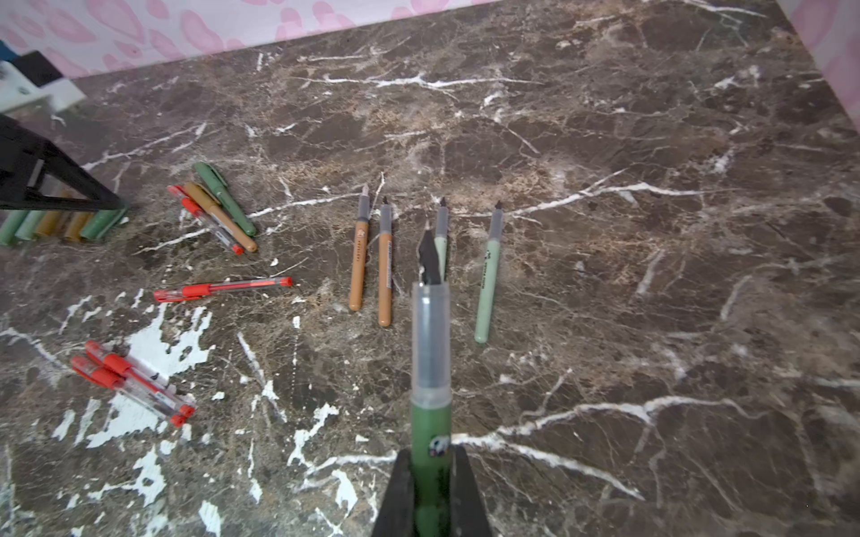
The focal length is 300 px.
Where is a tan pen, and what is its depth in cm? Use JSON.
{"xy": [359, 249], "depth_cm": 28.0}
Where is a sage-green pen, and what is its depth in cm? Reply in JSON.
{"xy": [494, 245], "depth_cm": 25.6}
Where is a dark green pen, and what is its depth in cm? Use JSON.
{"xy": [216, 185], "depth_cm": 34.7}
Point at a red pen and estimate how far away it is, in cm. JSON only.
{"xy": [192, 291], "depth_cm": 29.9}
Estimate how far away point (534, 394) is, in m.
0.22
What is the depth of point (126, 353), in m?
0.30
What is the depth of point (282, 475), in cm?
22.9
